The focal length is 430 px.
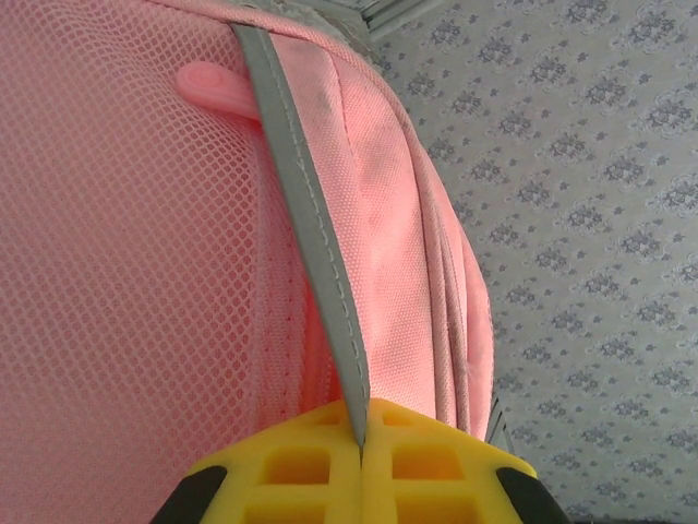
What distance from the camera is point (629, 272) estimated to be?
66.5 cm

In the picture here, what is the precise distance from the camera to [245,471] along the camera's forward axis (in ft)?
0.206

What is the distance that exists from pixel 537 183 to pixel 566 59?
18.5 cm

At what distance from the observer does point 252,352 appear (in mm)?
105

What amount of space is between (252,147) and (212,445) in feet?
0.247

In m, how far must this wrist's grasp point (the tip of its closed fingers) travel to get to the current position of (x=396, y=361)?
0.030

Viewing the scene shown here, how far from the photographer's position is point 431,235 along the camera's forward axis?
14.1 cm

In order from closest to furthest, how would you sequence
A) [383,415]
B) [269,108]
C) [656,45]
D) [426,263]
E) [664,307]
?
[383,415]
[269,108]
[426,263]
[656,45]
[664,307]

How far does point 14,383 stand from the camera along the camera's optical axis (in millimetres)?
99

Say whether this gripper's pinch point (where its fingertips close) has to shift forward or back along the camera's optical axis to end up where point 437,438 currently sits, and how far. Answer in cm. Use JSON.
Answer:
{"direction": "back", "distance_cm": 2.1}

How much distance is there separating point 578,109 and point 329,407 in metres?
0.693

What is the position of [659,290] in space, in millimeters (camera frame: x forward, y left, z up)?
(652, -470, -43)

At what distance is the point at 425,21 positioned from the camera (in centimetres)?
70.0

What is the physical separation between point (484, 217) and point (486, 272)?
0.102m

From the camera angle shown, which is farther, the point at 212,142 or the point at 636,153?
the point at 636,153

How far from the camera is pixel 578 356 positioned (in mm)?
746

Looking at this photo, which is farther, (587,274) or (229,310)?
(587,274)

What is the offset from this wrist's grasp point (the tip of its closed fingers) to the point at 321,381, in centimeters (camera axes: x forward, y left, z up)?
(0.8, 0.9, 0.7)

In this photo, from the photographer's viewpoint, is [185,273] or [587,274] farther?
[587,274]

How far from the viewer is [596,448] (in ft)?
2.562

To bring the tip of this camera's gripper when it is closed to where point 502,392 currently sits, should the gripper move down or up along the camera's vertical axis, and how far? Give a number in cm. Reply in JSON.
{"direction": "down", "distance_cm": 22.1}

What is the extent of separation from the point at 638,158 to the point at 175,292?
0.701 m

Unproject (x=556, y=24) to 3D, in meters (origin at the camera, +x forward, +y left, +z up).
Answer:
(0.611, -0.292, 0.343)

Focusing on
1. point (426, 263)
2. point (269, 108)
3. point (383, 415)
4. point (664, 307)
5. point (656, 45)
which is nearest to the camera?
point (383, 415)

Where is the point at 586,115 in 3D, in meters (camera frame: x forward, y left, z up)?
(0.629, -0.344, 0.219)

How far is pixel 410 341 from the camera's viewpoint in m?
0.125
